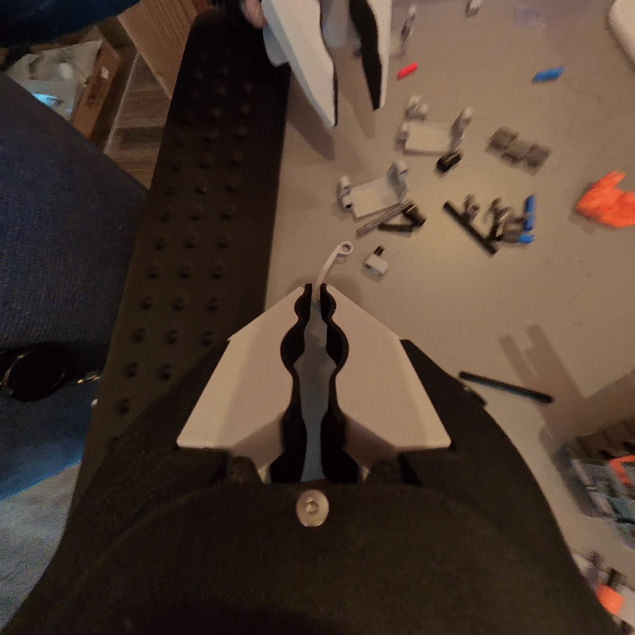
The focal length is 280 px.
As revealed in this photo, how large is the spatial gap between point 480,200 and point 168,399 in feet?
0.708

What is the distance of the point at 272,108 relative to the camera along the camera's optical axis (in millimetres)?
215

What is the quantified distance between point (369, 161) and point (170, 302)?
175 mm

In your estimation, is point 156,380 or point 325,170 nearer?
point 156,380

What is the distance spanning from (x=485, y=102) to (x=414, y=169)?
76 mm

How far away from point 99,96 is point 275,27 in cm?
244.4

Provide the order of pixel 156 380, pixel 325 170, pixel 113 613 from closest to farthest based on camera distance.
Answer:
pixel 113 613 < pixel 156 380 < pixel 325 170

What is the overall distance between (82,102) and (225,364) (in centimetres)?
244.8

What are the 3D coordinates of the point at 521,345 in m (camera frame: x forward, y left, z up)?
(0.166, -0.120, -0.016)

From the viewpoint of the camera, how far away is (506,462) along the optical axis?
6.2cm

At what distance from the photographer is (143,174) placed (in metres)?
1.657

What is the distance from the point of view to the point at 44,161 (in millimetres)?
172

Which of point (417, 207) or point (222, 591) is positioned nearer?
point (222, 591)

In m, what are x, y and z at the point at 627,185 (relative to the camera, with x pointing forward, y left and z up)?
(0.179, -0.197, 0.084)

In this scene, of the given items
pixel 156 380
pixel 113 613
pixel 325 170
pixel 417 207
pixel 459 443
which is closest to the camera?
pixel 113 613

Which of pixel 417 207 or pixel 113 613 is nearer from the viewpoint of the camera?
pixel 113 613

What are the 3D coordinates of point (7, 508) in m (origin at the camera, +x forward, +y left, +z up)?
(1.237, 1.357, -0.833)

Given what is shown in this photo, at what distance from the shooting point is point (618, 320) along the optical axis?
162 millimetres

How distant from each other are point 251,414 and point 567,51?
331 mm

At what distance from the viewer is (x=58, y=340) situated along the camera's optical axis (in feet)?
0.565

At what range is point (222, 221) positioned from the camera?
190 mm

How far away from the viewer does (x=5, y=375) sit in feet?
0.483

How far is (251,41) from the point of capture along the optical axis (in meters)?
0.231
